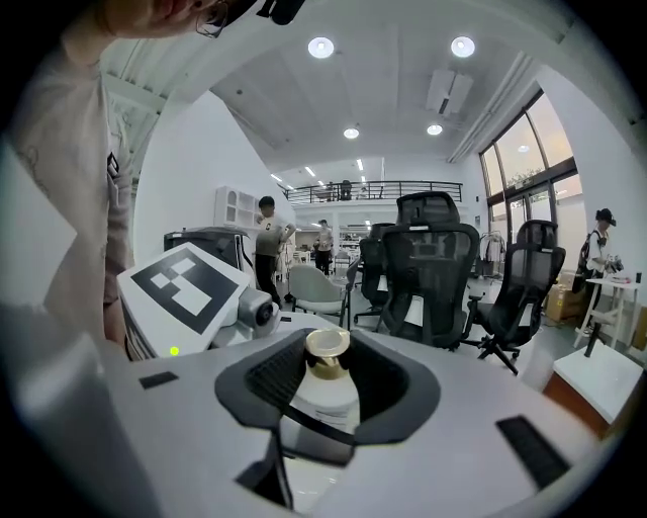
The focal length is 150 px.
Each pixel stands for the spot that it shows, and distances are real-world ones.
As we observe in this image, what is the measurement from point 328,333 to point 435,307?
798 millimetres

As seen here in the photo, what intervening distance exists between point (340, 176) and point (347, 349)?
6.561 meters

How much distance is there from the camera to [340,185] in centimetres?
567.7

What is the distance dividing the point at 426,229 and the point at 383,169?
563.9cm

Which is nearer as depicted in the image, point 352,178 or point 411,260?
point 411,260

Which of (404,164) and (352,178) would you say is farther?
(352,178)

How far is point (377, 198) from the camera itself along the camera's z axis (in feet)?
17.413

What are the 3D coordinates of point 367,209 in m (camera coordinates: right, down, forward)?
(1.472, -1.766, 5.454)

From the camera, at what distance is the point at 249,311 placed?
0.305 feet

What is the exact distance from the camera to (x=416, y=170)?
4.704 metres

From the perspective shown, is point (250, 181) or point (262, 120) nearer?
point (250, 181)

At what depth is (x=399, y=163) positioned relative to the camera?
482.4cm

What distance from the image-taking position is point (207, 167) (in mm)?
1813

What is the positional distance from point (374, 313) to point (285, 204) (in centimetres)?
372.6

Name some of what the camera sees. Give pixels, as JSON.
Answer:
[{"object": "bottle", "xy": [327, 400]}]

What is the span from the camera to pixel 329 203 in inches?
224.75

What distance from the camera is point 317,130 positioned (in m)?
4.377

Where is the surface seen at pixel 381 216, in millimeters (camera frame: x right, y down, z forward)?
(1985, -1531, 5379)
